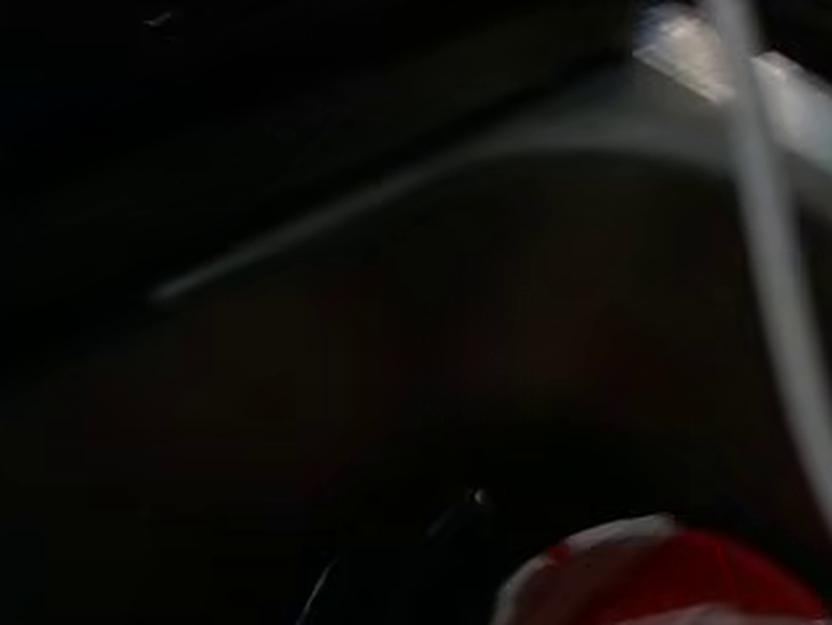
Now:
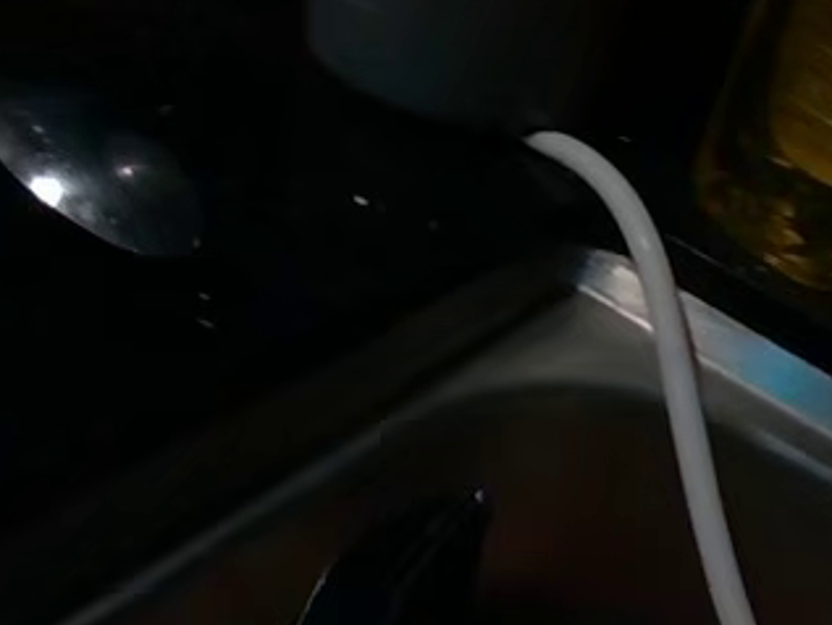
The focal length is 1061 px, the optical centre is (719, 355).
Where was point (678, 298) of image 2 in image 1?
[758, 64]
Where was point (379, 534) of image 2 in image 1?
on the gripper
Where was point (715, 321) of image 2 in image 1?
[806, 88]
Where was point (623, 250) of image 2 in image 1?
[693, 6]
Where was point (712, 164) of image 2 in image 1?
out of view
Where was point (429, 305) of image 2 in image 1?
[454, 39]
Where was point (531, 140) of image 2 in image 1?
out of view
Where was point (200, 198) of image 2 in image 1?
out of view
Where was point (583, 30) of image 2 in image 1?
out of view
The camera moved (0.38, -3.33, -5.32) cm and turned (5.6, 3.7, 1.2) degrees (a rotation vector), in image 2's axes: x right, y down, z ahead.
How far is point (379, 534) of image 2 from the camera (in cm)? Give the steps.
Match in image 1: it moves with the camera, so can't triangulate
Depth by eye ≈ 9.2 cm
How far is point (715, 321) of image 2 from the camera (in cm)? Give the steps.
Match in image 1: (806, 88)
Lens distortion: small
Corrected for the turn = (806, 88) rotated by (-5.6, -3.7, -1.2) degrees = (732, 196)
Disparity in y = 196 − 321 = -125 px
Pixels from centre = 196 − 355 = -159 px
Depth = (focal length × move down − pixels from centre × move ahead) / disparity = (1061 × (-3.33) − (-159) × (-5.32)) / (-125) = (-3533.13 − 845.88) / (-125) = -4379.01 / (-125) = 35.0 cm
